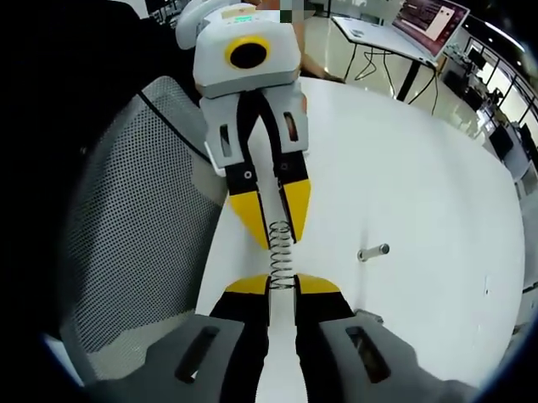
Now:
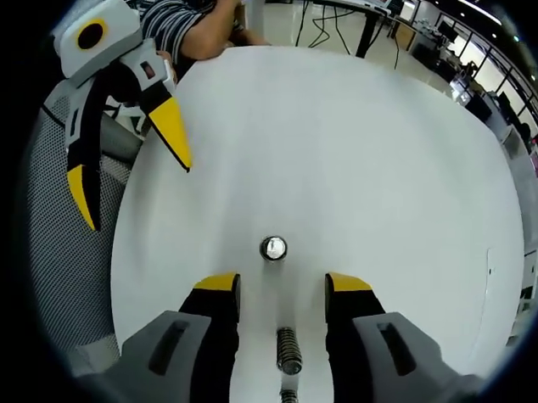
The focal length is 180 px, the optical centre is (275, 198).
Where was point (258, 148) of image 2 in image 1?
[348, 187]
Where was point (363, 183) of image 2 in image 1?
[409, 219]
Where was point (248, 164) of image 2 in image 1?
[342, 197]
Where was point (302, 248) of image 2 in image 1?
[374, 258]
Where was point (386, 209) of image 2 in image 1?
[420, 237]
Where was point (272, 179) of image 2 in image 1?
[358, 211]
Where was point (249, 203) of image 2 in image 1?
[344, 226]
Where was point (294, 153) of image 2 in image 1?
[370, 193]
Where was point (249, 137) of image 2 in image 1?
[341, 177]
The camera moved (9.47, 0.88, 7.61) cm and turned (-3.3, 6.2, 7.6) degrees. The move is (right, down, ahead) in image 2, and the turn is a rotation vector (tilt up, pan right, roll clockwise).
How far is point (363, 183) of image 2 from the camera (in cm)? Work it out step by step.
Match in image 1: (409, 219)
Lens distortion: too large to triangulate
Depth ≈ 17.3 cm
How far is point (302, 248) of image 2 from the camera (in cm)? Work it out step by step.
Match in image 1: (374, 258)
Lens distortion: too large to triangulate
Depth ≈ 14.8 cm
